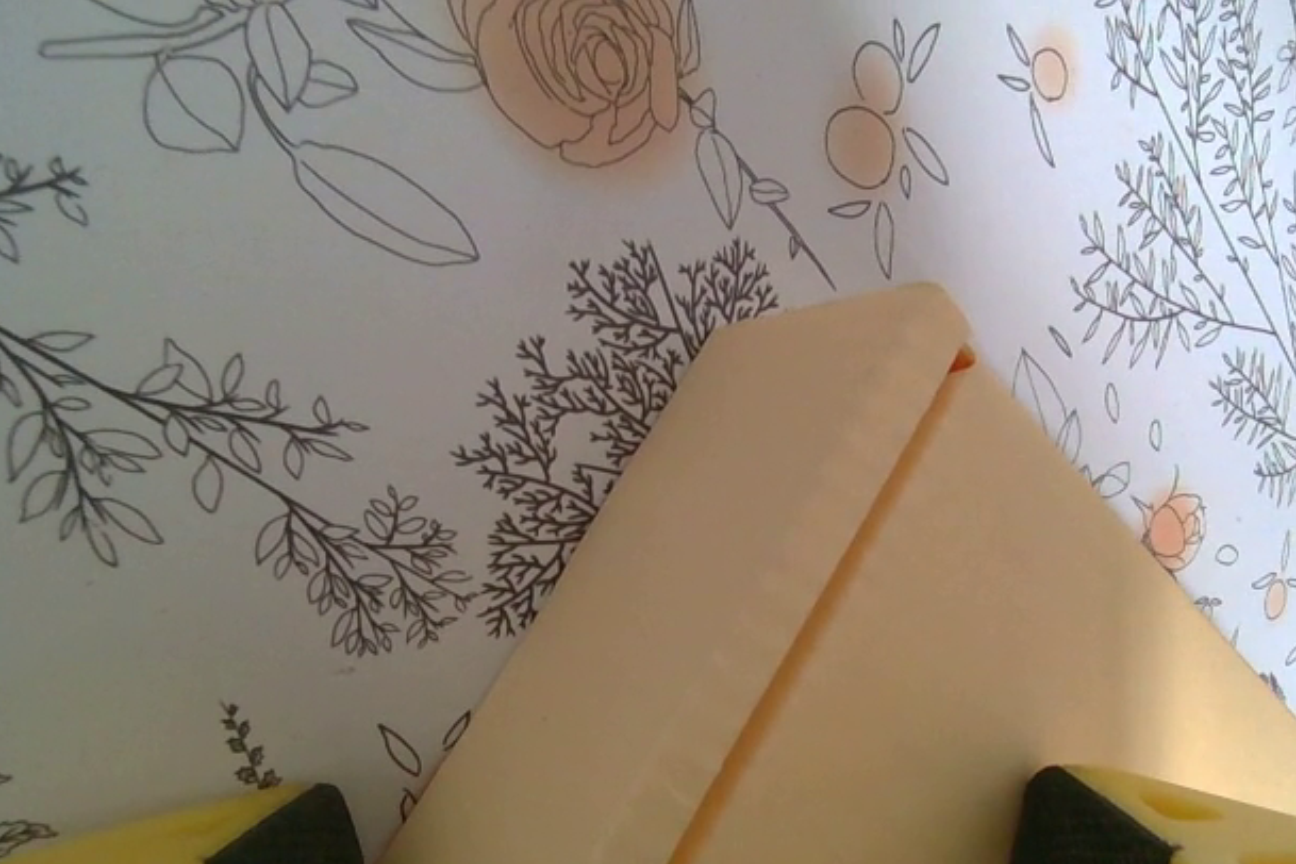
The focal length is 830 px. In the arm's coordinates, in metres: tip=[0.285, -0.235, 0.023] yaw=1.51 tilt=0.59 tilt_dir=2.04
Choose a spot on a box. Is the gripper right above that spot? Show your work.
Box: at (871, 699)
Spot straight below the gripper: (680, 813)
Gap right in the picture ~ 0.011 m
Gap up in the picture ~ 0.018 m
Picture right, in the arm's axes = (cos(yaw), sin(yaw)) = (cos(1.51), sin(1.51)) = (0.061, 0.998)
Picture up, in the arm's axes = (-sin(yaw), cos(yaw)) = (-0.998, 0.061)
Move = gap right * picture right + gap up * picture up = 0.011 * (0.061, 0.998) + 0.018 * (-0.998, 0.061) = (-0.017, 0.012) m
Target = tip + move = (0.285, -0.235) + (-0.017, 0.012) = (0.268, -0.223) m
Distance to move = sqrt((-0.017)**2 + 0.012**2) = 0.021 m
Lined up (within 0.02 m)? 0.021 >= 0.02, so no
